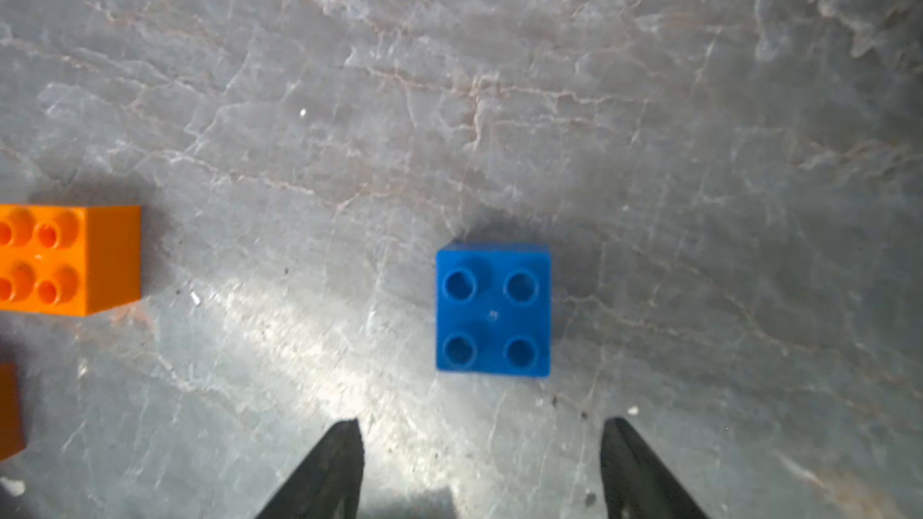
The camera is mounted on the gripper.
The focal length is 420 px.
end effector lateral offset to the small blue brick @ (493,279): right: 0.3 centimetres
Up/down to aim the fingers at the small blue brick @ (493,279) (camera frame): up
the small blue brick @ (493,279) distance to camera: 11.3 centimetres
